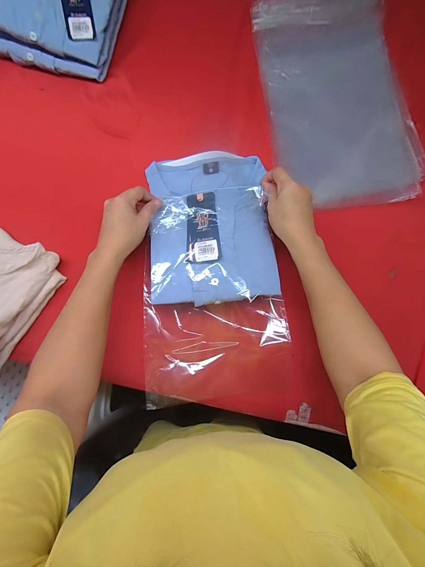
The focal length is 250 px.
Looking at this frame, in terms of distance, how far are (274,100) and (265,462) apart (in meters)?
0.567

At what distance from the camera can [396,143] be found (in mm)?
473

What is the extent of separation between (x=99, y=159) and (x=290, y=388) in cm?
51.3

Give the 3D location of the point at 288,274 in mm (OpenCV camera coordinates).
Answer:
(129, -14, 431)

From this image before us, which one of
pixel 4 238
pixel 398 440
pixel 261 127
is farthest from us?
pixel 261 127

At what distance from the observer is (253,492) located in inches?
7.79

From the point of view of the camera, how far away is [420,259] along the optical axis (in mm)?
469

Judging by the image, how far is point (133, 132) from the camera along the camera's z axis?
465mm

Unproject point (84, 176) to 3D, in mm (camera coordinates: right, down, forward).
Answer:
(-219, -181, 434)

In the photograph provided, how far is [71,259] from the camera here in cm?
42.2

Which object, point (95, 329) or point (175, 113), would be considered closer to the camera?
point (95, 329)

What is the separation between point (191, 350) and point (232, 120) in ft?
1.383

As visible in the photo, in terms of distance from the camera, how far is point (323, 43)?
0.480 metres

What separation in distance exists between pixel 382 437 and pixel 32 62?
2.434 ft

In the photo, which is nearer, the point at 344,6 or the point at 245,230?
the point at 245,230

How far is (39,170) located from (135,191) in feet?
0.631

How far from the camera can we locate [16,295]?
1.257ft

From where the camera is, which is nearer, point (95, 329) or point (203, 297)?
point (95, 329)

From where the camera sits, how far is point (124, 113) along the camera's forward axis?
1.532 ft

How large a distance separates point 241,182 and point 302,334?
274 millimetres

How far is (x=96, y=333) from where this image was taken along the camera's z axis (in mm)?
324

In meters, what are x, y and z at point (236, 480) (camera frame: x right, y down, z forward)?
(0.021, 0.171, 0.211)

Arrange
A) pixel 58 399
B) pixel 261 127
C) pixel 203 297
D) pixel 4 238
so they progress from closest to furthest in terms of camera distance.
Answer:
pixel 58 399 → pixel 203 297 → pixel 4 238 → pixel 261 127
